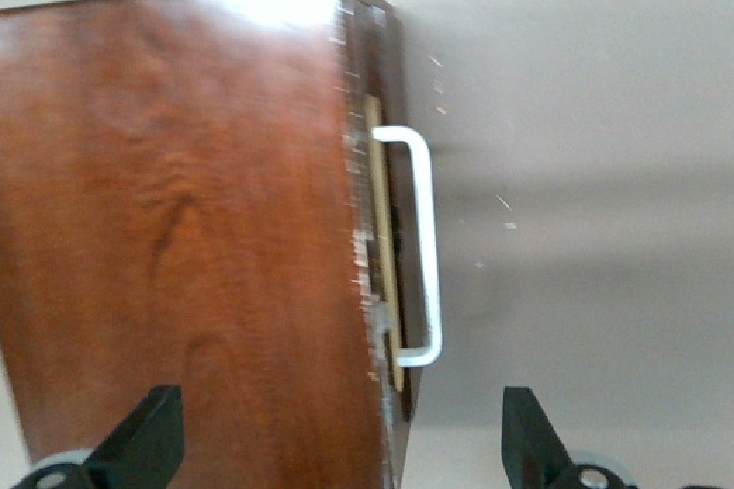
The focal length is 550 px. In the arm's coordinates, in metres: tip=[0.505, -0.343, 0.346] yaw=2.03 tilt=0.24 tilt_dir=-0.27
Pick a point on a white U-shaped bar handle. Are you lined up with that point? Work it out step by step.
White U-shaped bar handle: pixel (422, 356)
Spot straight below the gripper: (429, 161)
Gap right in the image ≈ 0.008 m
Gap up in the image ≈ -0.102 m
Image right, in the arm's axes = (cos(yaw), sin(yaw)) = (cos(2.03), sin(2.03)) = (-0.443, 0.896)
Image up, in the arm's axes = (-sin(yaw), cos(yaw)) = (-0.896, -0.443)
Move = gap right · image right + gap up · image up = 0.008 · (-0.443, 0.896) + (-0.102) · (-0.896, -0.443) = (0.088, 0.052) m
Target = tip + move = (0.505, -0.343) + (0.088, 0.052) = (0.593, -0.291) m
Distance to move = √(0.088² + 0.052²) = 0.102 m
Lined up (within 0.02 m)? 0.102 ≥ 0.02, so no
